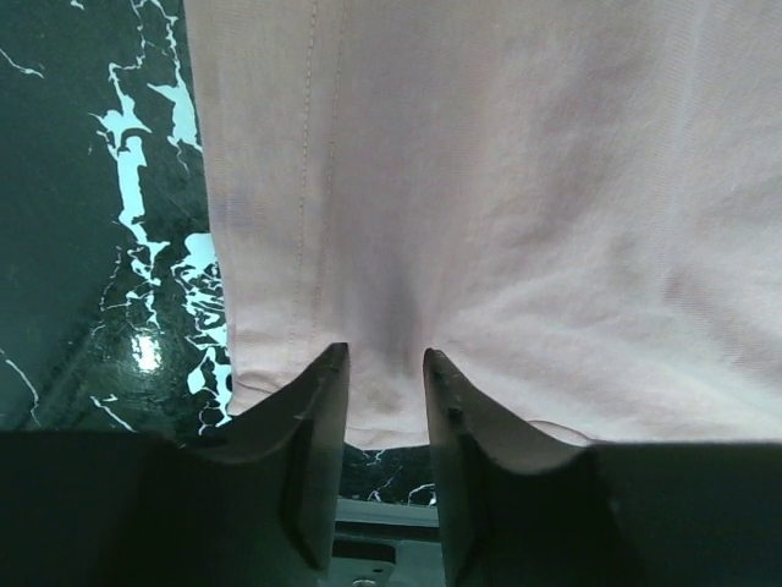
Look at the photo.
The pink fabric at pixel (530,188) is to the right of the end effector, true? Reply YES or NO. YES
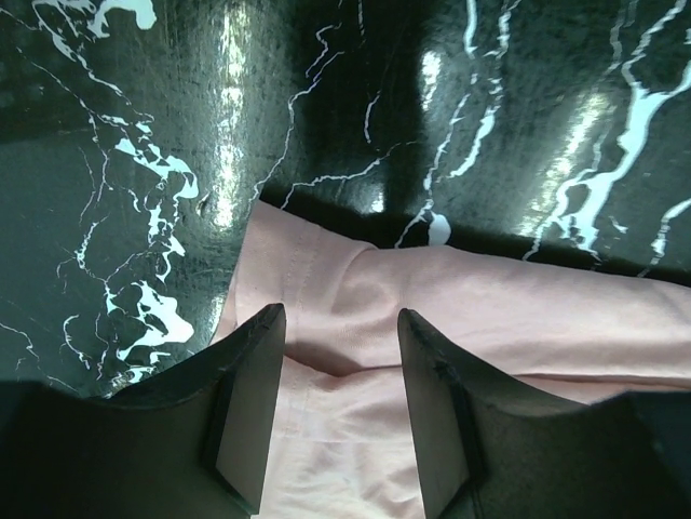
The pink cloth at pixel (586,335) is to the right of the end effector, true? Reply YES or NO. YES
